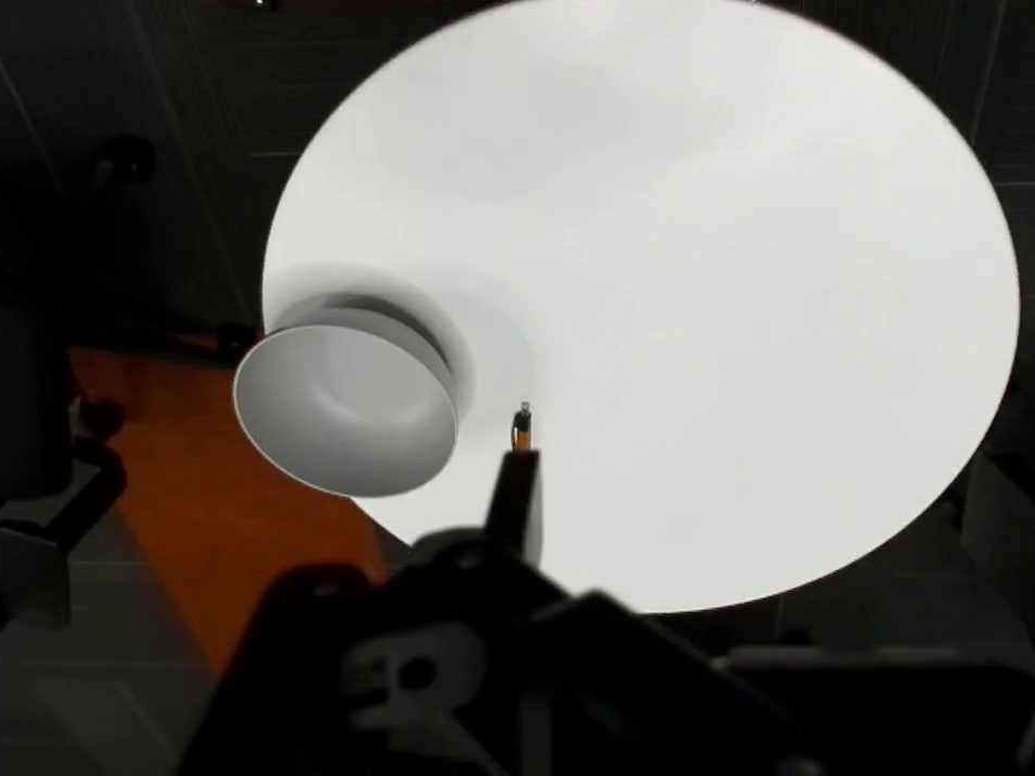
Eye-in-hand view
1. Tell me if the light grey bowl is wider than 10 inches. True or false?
false
